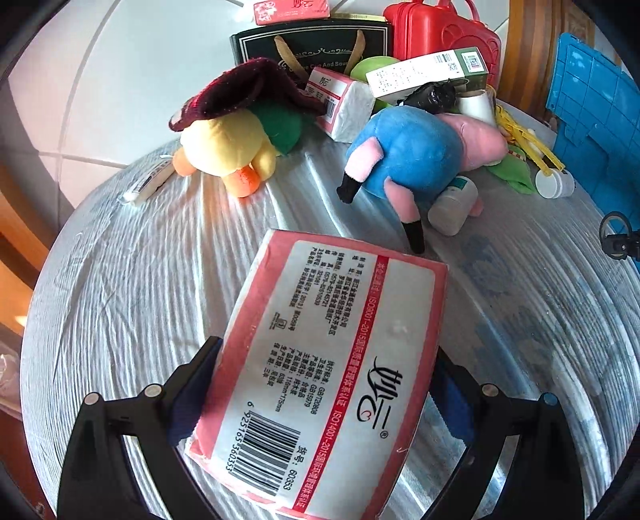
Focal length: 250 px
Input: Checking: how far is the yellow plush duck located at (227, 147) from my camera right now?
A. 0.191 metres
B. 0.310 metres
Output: A. 0.191 metres
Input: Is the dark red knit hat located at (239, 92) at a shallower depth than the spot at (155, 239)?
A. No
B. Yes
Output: B. Yes
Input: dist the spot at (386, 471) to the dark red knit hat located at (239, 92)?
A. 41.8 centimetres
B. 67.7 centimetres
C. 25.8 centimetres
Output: C. 25.8 centimetres
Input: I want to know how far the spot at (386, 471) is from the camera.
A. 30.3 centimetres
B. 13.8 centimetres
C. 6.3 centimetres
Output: C. 6.3 centimetres
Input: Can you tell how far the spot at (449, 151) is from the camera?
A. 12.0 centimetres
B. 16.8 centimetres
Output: B. 16.8 centimetres
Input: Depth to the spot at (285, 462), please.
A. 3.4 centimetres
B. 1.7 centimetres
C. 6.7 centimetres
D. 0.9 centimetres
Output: C. 6.7 centimetres
